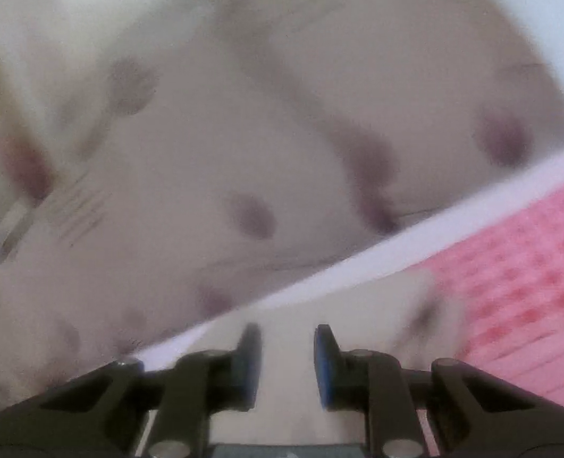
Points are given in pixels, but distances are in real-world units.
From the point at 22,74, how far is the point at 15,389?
743mm

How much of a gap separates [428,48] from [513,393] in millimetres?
386

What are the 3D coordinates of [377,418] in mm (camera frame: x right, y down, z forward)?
(17, 34, 65)

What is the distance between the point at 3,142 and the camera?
1.610ft

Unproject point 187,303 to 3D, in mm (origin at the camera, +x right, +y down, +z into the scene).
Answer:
(-143, 112, 588)

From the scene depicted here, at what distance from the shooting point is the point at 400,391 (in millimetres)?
75

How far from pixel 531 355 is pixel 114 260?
57.2 centimetres

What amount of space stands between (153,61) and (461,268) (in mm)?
430

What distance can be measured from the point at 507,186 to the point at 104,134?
522 mm

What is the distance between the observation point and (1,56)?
0.48 metres

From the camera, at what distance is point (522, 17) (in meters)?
0.33

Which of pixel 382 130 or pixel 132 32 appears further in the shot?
pixel 132 32

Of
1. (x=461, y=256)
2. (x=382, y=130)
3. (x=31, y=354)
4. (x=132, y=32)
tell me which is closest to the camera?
(x=461, y=256)

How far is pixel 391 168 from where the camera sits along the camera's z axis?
404mm

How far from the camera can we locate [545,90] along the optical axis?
0.35 m

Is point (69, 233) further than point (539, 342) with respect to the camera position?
Yes

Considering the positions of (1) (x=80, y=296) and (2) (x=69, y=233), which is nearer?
(2) (x=69, y=233)

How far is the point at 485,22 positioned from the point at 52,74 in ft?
1.91

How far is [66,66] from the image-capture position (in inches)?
19.42

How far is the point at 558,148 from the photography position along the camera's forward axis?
0.37 meters

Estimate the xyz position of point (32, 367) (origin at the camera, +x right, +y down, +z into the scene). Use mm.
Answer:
(-585, 321, 762)

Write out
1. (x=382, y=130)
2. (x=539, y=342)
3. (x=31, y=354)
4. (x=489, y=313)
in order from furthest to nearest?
(x=31, y=354) > (x=382, y=130) > (x=489, y=313) > (x=539, y=342)

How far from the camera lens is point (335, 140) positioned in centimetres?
44.2
